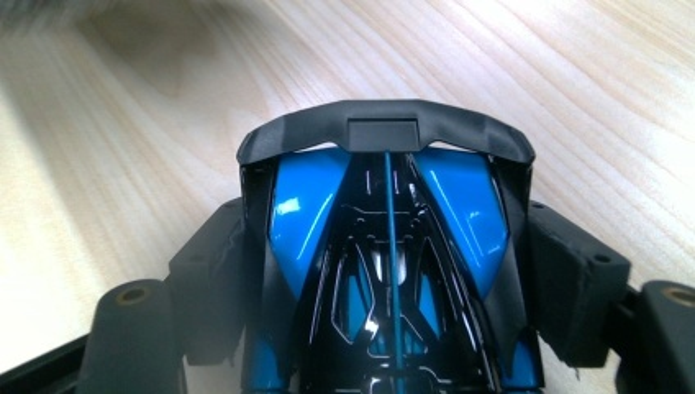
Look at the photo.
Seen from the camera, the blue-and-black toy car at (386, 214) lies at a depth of seven centimetres.
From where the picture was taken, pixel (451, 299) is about seven centimetres away.
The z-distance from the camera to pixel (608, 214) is eleven centimetres.
